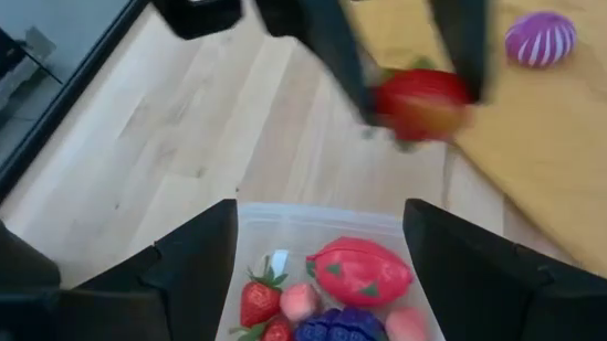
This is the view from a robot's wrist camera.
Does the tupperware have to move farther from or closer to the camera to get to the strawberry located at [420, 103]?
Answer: Closer.
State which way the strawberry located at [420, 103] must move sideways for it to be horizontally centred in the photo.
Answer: Left.
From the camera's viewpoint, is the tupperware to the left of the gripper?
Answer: Yes.
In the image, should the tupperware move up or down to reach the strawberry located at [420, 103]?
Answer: Up.
